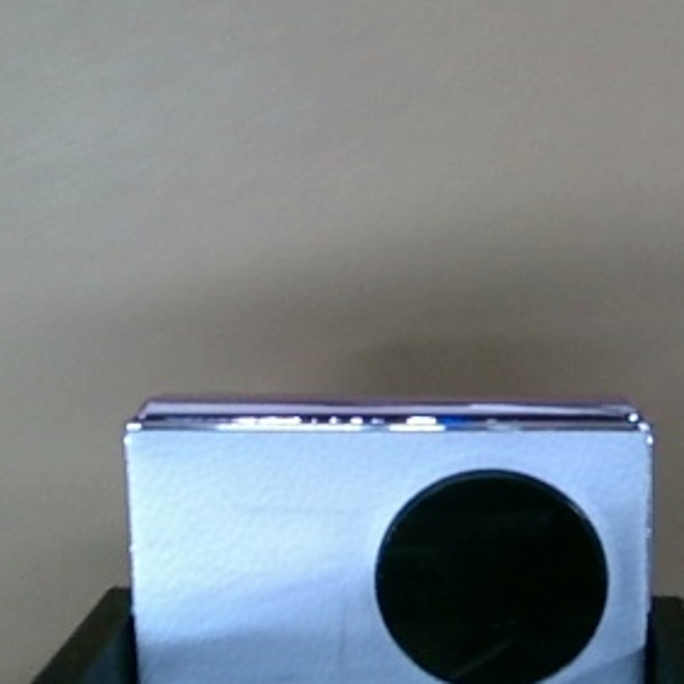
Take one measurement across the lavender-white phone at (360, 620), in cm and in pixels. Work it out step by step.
Real span ~ 7.2 cm
Endpoints: (137, 620), (643, 620)
Span in pixels = 643 - 137 = 506 px
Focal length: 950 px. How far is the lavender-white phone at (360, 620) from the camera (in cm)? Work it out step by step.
Distance from the camera = focal length * real span / span in pixels = 950 * 7.2 / 506 = 13.5 cm
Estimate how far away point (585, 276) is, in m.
0.252
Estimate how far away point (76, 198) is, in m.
0.230
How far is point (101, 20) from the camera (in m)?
0.228
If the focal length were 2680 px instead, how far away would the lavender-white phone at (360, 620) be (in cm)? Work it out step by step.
Distance from the camera = focal length * real span / span in pixels = 2680 * 7.2 / 506 = 38.1 cm
